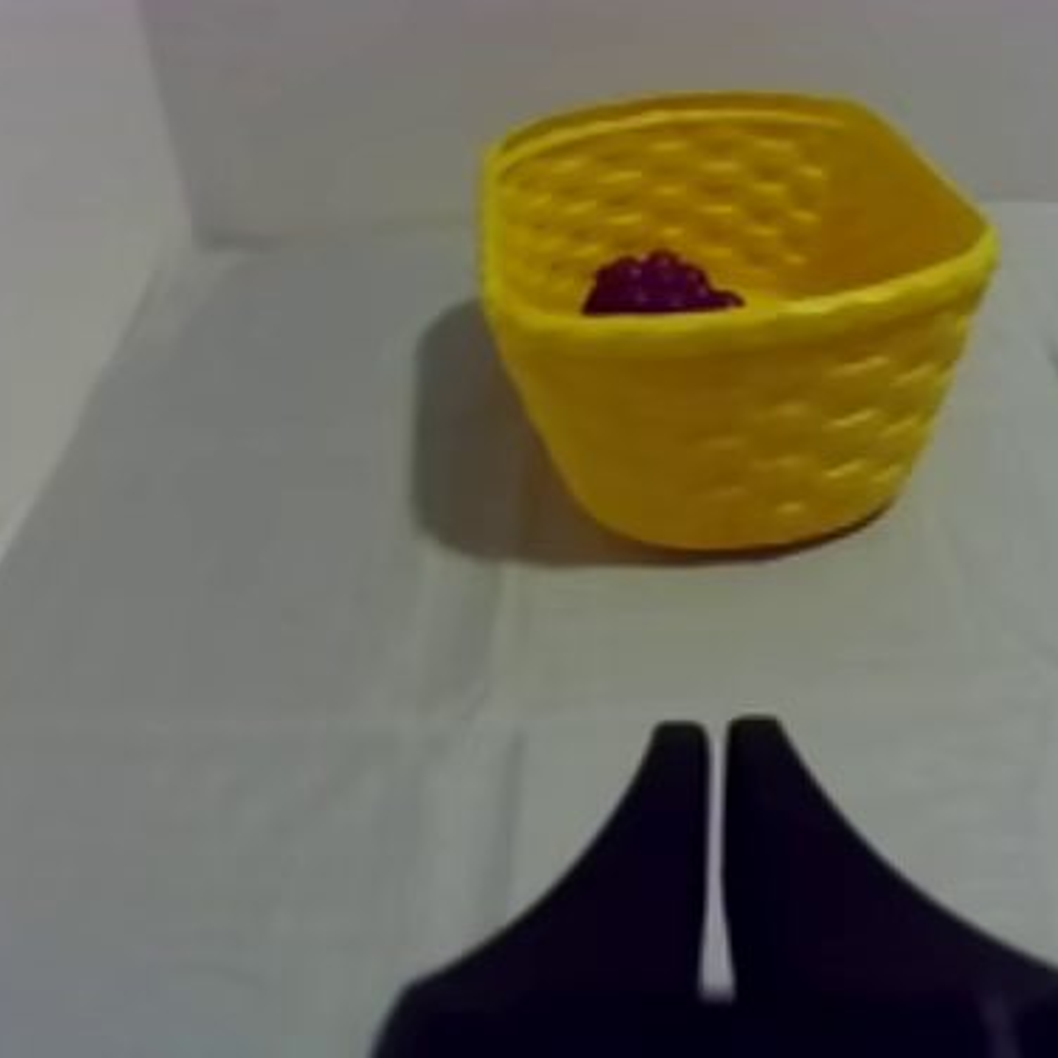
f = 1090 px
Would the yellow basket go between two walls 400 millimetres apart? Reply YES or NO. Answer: YES
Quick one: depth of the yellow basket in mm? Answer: Maybe 366 millimetres.
